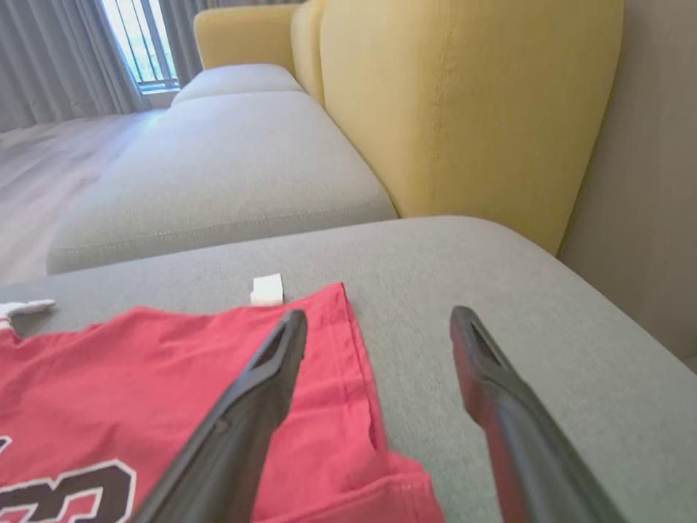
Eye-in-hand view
<question>Estimate the camera's range to the point at (497,416).</question>
<answer>around 0.071 m</answer>
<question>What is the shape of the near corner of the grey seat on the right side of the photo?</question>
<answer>The corner is rounded.</answer>
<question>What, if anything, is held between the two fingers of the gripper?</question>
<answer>The gripper is not holding anything between its fingers.</answer>
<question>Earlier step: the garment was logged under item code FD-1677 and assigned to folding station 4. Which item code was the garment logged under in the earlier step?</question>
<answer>FD-1677</answer>
<question>Tell me how far it is between the yellow backrest located at (461,94) and the point at (615,50).</question>
<answer>around 0.228 m</answer>
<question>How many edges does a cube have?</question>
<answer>Twelve edges</answer>
<question>Estimate the distance from the camera to the point at (443,168).</question>
<answer>around 0.548 m</answer>
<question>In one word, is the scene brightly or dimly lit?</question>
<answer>Brightly</answer>
